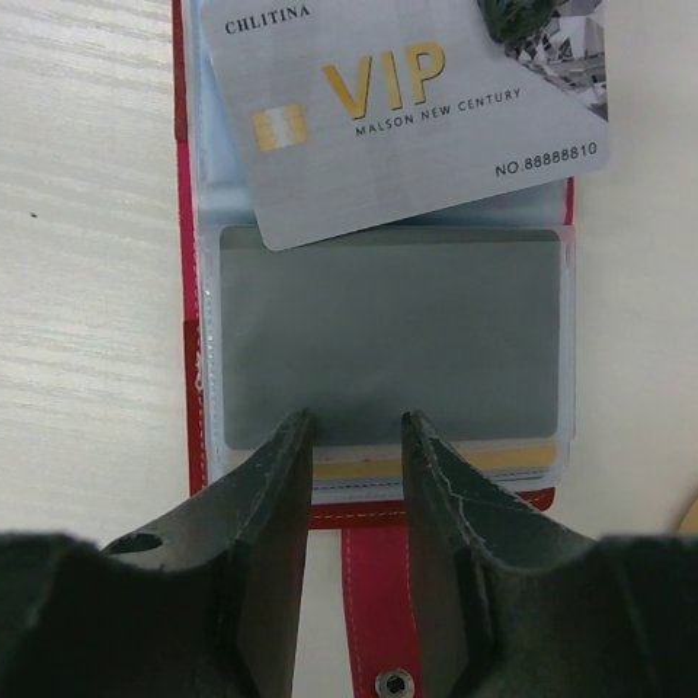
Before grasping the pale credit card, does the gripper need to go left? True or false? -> False.
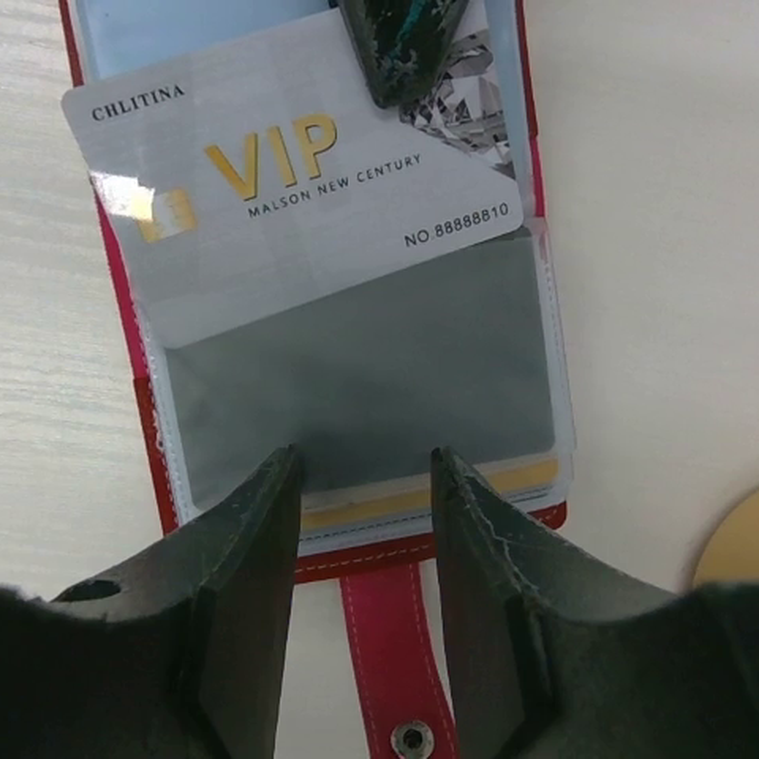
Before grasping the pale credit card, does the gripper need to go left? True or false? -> True.
